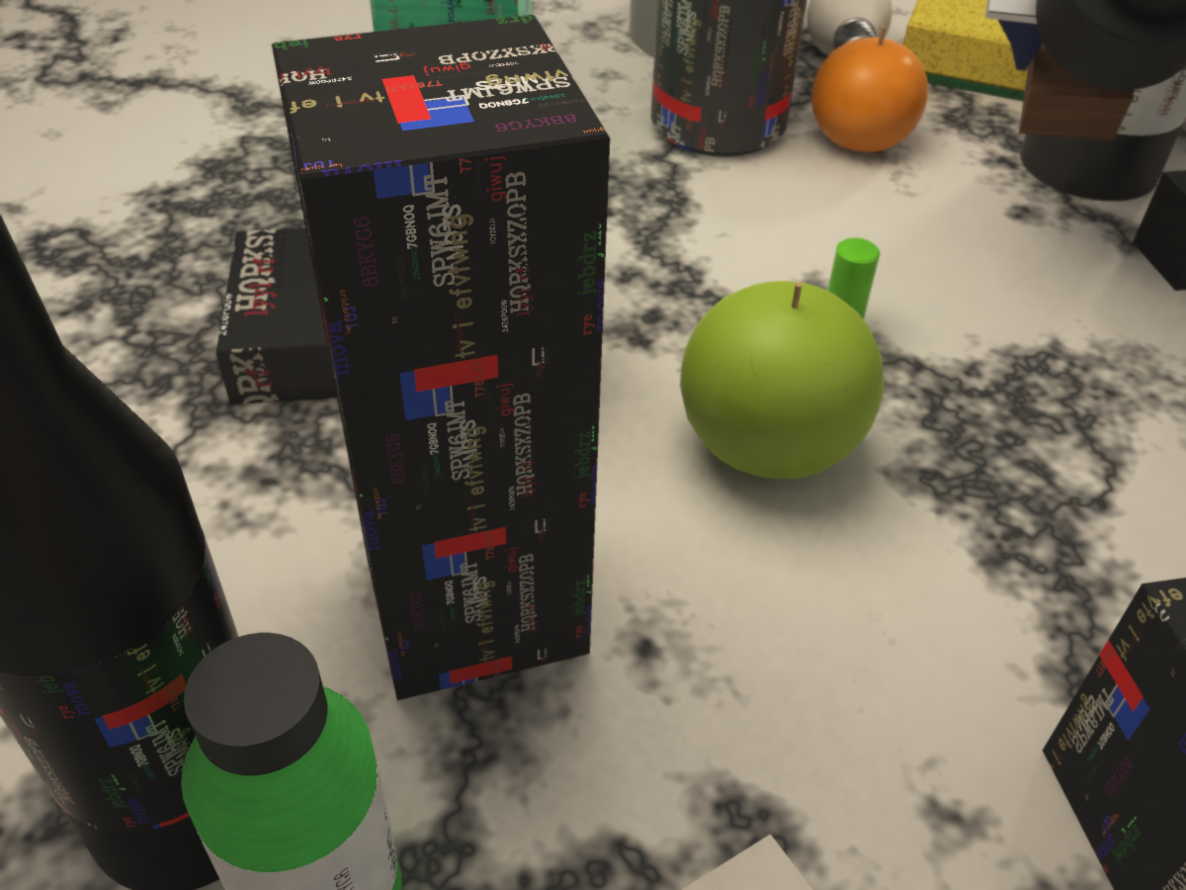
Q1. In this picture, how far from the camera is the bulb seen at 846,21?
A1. Roughly 67.8 cm.

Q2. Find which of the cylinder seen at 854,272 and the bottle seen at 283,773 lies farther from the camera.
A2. I think the cylinder.

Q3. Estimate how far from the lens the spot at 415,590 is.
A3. Around 34.0 cm.

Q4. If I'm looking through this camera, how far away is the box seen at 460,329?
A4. I'd say 27.6 cm.

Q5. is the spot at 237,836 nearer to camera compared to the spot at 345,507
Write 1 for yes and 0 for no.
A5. 1

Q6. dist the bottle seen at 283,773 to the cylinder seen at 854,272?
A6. ~33.7 cm

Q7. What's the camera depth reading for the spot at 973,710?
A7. Its depth is about 38.1 cm.

